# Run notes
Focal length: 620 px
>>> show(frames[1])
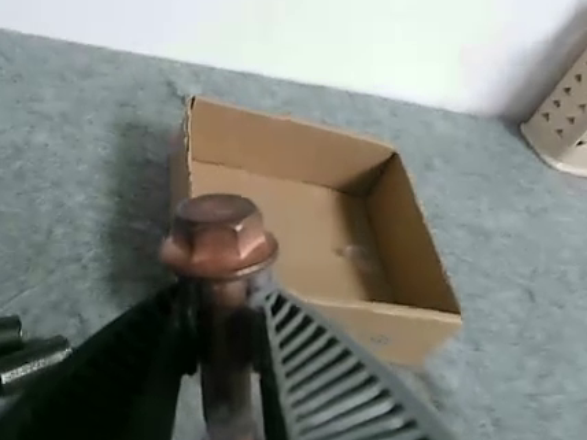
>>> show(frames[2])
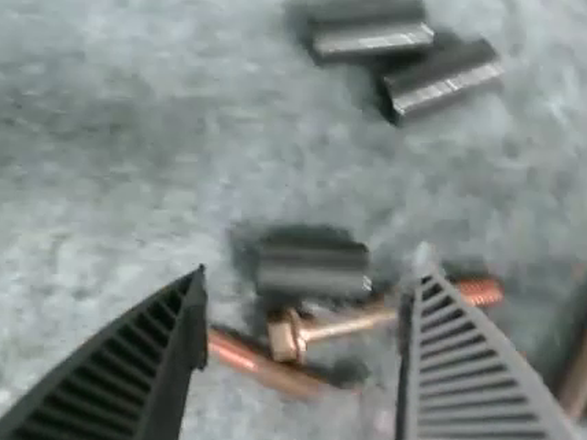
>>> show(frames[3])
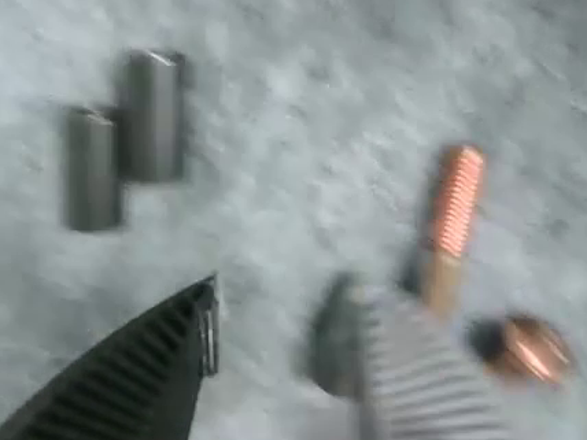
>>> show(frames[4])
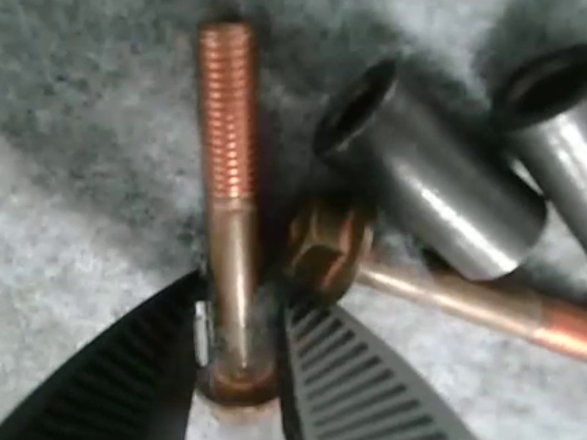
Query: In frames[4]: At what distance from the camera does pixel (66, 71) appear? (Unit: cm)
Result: 9.4 cm
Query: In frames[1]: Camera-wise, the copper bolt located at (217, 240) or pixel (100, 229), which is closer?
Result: the copper bolt located at (217, 240)
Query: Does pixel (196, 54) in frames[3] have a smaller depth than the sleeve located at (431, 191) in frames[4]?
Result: no
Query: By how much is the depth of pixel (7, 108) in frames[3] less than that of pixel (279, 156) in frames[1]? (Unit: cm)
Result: 25.1 cm
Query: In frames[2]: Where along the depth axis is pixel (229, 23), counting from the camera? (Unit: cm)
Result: 19.4 cm
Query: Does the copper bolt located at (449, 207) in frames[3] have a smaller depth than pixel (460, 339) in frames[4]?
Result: no
